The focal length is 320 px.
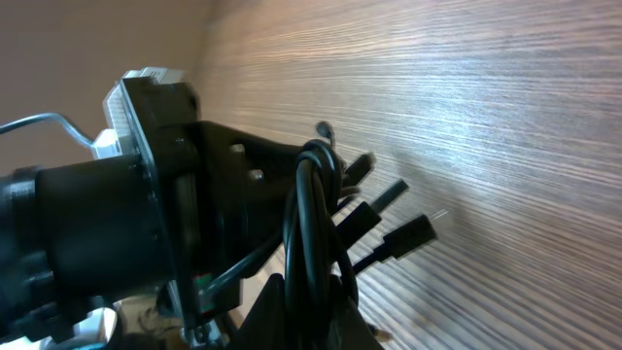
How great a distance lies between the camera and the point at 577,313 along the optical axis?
14.7 cm

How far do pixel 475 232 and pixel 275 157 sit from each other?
129 millimetres

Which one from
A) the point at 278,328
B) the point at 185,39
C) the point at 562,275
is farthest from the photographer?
the point at 185,39

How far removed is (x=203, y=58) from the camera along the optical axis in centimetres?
74.4

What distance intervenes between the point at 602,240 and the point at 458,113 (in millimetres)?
104

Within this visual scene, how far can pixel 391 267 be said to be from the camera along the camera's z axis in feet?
0.768

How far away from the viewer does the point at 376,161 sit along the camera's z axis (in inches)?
10.32

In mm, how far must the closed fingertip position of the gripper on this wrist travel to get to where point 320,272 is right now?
17

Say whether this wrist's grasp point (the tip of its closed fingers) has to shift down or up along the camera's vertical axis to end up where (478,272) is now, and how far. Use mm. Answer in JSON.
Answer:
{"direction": "down", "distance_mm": 23}

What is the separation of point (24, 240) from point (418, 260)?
0.680 feet

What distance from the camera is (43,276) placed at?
9.4cm

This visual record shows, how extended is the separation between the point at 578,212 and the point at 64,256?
215 mm

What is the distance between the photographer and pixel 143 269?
0.357 ft

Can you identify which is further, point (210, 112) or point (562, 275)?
point (210, 112)

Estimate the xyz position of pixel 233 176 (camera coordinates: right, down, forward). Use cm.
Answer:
(-2.9, 0.1, 12.6)

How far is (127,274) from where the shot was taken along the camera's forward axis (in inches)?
4.18

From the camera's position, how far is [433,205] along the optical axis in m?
0.214

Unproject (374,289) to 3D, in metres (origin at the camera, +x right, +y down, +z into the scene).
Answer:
(0.052, 0.089, 0.244)

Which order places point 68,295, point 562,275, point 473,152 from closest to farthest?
point 68,295, point 562,275, point 473,152

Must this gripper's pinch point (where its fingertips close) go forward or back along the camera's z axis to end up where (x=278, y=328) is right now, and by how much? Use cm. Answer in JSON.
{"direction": "back", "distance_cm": 3.0}

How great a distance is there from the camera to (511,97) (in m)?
0.185

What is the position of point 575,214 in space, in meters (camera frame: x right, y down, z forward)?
(0.132, 0.020, 0.153)

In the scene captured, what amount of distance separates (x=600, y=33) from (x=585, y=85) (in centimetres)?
2.6

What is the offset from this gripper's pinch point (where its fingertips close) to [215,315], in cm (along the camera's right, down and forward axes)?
(-4.2, 2.9, 4.7)

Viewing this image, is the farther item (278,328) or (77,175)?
(77,175)

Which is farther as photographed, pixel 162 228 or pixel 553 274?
pixel 553 274

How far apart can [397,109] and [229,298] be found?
0.619ft
